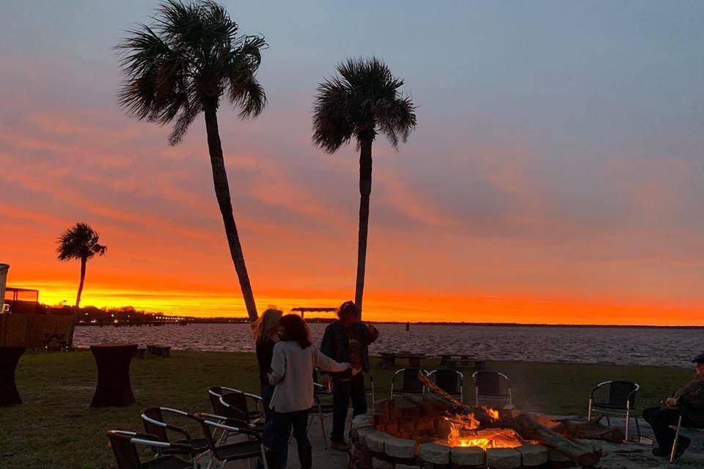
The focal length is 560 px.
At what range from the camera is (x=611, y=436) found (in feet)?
21.8

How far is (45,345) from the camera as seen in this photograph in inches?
1144

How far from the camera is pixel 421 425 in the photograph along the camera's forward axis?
575 centimetres

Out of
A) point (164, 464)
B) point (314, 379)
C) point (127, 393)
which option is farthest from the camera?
point (127, 393)

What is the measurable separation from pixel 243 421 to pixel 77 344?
59.1m

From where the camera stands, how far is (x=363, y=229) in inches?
675

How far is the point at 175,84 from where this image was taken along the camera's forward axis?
1269cm

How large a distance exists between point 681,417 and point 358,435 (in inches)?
146

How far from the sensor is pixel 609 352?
55969mm

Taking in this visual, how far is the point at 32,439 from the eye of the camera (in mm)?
7688

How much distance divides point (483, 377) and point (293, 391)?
440 cm

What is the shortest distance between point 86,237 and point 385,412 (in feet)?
124

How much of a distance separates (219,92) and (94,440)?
8.01m

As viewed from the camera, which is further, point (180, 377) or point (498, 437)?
point (180, 377)

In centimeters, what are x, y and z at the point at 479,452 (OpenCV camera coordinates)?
(110, 188, 479)

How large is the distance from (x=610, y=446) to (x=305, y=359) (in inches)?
166

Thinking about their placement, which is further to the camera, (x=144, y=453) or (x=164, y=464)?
(x=144, y=453)

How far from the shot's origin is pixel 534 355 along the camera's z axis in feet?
144

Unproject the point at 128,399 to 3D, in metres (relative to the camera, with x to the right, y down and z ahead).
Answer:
(-4.31, 3.19, 10.73)

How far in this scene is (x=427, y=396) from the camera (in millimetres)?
6168

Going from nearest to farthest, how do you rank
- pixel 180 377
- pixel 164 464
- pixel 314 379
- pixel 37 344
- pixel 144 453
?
1. pixel 164 464
2. pixel 144 453
3. pixel 314 379
4. pixel 180 377
5. pixel 37 344

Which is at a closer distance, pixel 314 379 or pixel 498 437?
pixel 498 437

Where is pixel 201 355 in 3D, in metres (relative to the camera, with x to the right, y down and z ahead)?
(-7.22, 5.78, 26.61)
